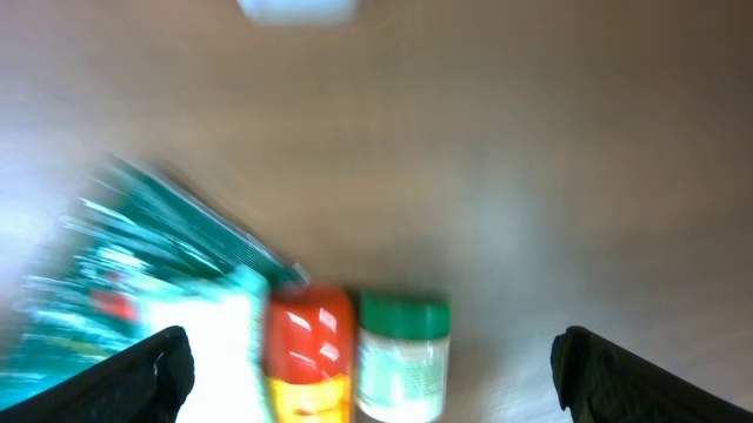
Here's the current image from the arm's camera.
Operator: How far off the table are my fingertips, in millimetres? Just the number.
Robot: 205
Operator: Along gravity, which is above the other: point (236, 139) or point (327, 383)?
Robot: point (327, 383)
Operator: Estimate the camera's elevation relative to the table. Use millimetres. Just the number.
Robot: 296
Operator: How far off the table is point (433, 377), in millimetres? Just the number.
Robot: 65
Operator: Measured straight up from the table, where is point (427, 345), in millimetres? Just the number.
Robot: 63
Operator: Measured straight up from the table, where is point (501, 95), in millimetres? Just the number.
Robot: 0
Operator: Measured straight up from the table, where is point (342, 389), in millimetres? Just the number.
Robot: 49
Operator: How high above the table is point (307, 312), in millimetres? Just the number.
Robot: 51
